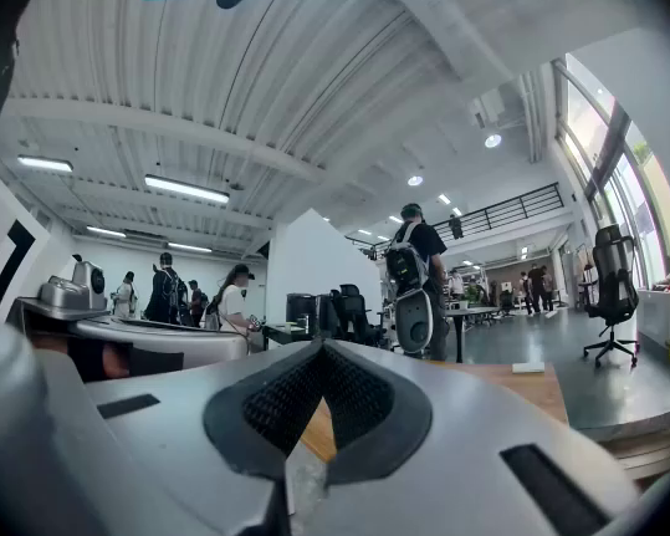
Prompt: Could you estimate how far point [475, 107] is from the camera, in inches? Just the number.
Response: 106.9

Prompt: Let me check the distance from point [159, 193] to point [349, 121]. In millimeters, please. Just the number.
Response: 3363

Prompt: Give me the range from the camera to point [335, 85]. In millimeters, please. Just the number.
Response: 1148

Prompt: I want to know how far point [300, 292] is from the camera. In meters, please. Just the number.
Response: 3.850

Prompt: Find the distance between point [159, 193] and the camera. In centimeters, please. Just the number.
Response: 237.3

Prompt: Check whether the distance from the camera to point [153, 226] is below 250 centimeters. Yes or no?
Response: No.

